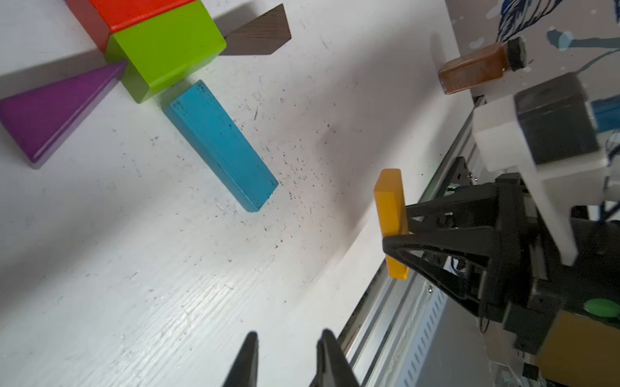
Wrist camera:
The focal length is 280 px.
Question: In this image, which is closer: the blue bar seen at (x=220, y=143) or the brown jar seen at (x=473, y=69)?
Answer: The blue bar.

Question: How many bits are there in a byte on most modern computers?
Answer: Eight bits

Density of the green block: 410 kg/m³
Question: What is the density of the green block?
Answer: 410 kg/m³

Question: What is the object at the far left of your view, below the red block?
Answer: It is a purple triangular block.

Question: Looking at this photo, is the yellow bar seen at (x=390, y=207) or point (x=40, y=345) farther from where the picture was taken?
Answer: The yellow bar seen at (x=390, y=207).

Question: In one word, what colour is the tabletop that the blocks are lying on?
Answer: White

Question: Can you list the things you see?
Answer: I see red, green, blue, purple and brown blocks on a white table, a yellow block held by a black robot gripper, and a small brown jar.

